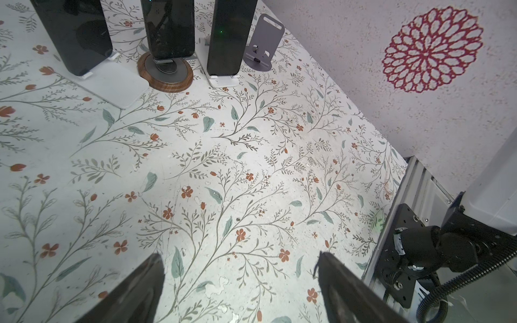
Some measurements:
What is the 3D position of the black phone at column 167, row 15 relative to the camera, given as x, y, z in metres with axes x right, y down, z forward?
(-0.103, -0.186, 0.248)
